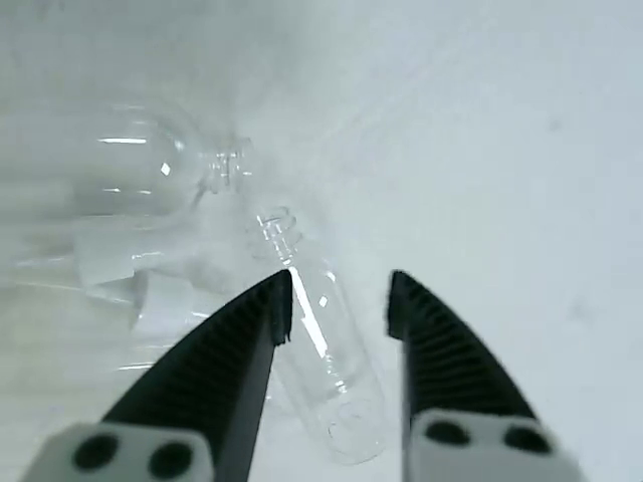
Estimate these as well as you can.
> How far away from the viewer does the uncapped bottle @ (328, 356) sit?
217 mm, roughly.
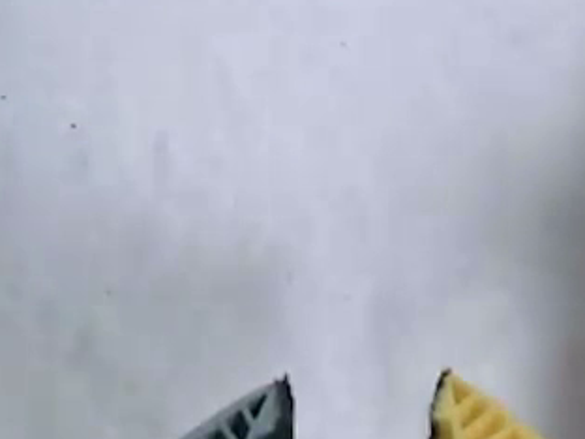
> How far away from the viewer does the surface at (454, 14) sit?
192 mm, roughly.
